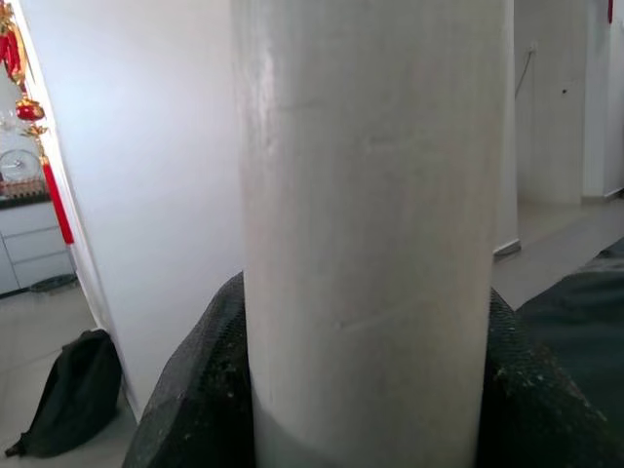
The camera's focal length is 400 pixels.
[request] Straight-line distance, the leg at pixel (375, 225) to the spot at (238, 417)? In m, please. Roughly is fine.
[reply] 0.04 m
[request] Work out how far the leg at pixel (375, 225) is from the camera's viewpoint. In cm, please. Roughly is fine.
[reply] 5 cm
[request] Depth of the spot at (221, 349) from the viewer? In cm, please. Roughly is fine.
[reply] 6 cm
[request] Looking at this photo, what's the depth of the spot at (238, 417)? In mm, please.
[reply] 60 mm
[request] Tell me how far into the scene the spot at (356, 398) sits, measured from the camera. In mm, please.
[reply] 53 mm
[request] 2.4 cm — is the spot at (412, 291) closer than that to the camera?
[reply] No
